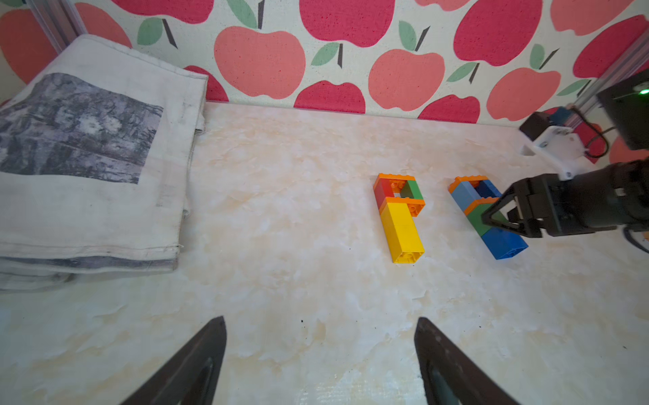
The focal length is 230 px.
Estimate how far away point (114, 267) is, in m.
0.238
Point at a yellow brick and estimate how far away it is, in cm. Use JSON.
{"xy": [404, 242], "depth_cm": 30.2}
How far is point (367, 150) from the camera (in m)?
0.465
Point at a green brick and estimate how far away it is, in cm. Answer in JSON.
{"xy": [411, 191], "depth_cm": 36.8}
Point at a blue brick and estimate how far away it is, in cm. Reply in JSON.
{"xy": [505, 243], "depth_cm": 32.9}
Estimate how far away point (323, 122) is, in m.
0.499
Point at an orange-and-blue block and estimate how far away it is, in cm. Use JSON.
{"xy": [474, 191], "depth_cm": 38.7}
